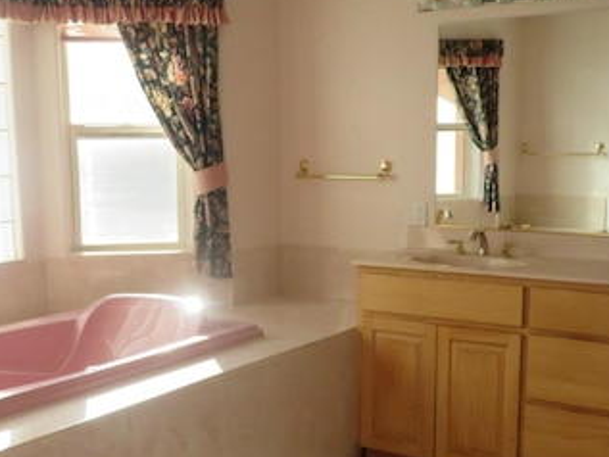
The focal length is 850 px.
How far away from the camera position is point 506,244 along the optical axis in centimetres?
367

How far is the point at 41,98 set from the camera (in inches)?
150

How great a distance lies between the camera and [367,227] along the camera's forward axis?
4.10 m

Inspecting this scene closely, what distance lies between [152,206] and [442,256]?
1.36 meters

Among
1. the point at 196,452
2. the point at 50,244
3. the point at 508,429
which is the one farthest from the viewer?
the point at 50,244

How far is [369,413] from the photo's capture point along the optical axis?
3.60m

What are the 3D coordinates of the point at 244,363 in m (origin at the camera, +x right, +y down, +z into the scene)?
(-0.21, 0.48, 3.02)

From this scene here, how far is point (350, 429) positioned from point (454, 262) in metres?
0.84

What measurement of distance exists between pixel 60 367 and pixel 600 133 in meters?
2.38

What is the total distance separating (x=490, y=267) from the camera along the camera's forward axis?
140 inches

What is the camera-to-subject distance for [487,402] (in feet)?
10.9

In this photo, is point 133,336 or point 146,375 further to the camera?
point 133,336

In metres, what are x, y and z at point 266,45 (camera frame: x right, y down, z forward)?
(-0.19, -0.88, 4.20)

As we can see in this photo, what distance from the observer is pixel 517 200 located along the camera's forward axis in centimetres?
365

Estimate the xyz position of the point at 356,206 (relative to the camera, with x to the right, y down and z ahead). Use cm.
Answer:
(25, -10, 414)

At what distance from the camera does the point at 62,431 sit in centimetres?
229

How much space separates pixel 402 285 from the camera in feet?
11.4

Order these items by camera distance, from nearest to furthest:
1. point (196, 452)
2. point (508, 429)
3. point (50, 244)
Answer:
point (196, 452)
point (508, 429)
point (50, 244)

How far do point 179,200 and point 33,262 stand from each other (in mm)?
722

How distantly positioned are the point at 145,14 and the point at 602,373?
2353 millimetres

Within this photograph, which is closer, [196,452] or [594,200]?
[196,452]

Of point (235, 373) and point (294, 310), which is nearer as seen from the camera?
point (235, 373)

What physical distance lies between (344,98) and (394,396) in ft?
4.76
